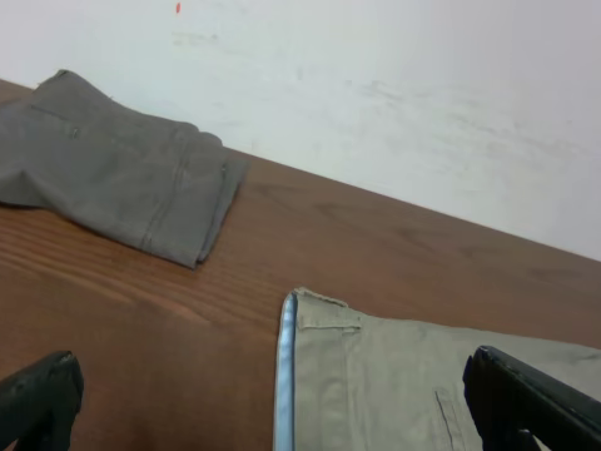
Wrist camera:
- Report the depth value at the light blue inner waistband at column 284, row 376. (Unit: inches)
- ~11.4 in
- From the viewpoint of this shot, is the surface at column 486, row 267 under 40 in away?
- yes
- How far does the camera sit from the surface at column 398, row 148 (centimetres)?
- ~59.1 cm
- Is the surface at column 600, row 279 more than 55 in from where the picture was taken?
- no
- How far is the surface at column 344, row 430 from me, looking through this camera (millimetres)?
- ~273 mm
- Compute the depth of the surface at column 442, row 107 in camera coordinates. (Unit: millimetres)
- ~558 mm
